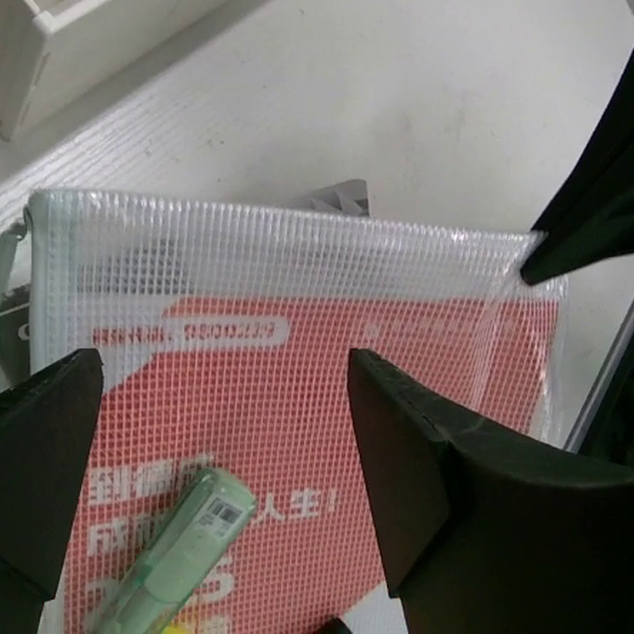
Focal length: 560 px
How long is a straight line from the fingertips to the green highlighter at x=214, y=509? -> 0.078 m
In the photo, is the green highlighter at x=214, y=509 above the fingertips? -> no
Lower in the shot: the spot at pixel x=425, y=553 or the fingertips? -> the spot at pixel x=425, y=553
